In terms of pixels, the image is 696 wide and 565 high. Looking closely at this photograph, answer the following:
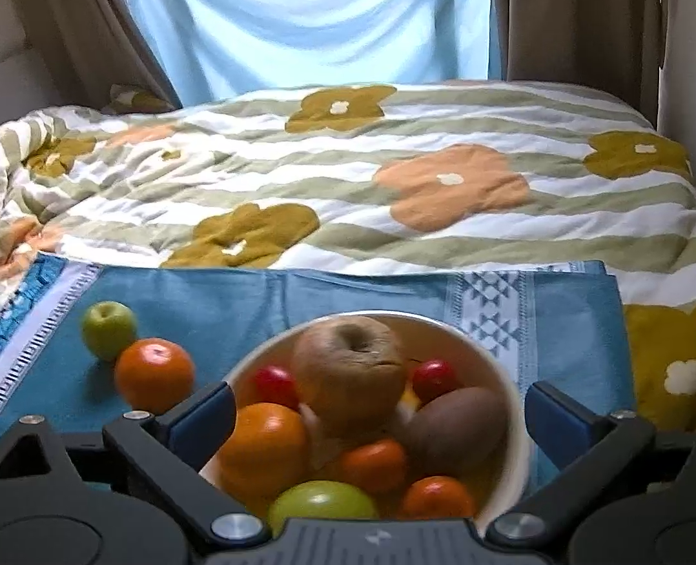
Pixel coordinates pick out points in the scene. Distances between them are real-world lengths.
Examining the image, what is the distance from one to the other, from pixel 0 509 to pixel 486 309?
355 mm

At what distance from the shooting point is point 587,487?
0.212 ft

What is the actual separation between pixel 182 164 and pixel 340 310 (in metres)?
0.871

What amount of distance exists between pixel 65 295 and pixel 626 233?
774mm

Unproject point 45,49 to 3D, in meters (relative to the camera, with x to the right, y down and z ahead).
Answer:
(-1.205, -0.901, 1.456)

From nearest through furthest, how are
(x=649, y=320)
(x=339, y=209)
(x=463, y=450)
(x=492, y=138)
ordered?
(x=463, y=450) → (x=649, y=320) → (x=339, y=209) → (x=492, y=138)

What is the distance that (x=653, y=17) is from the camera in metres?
0.963

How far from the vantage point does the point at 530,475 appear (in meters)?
0.254

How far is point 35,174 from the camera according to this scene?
1.124 metres

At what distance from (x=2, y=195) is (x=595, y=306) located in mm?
1299

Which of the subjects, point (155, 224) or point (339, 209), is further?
point (155, 224)

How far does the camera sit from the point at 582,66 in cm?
119.1

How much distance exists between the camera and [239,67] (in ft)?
5.206

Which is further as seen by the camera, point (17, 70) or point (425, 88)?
point (17, 70)

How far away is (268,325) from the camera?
39.9cm

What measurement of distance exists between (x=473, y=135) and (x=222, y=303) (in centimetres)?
74.1

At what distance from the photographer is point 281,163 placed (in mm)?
1032

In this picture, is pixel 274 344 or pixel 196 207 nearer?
pixel 274 344

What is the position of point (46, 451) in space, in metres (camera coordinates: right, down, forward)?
(-0.055, 0.030, 0.071)

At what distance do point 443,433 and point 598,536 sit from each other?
21.2cm

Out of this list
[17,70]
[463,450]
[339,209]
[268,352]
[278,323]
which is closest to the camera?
[463,450]

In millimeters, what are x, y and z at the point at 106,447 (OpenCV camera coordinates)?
(-48, 33, 83)

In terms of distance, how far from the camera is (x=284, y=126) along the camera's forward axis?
3.872 feet
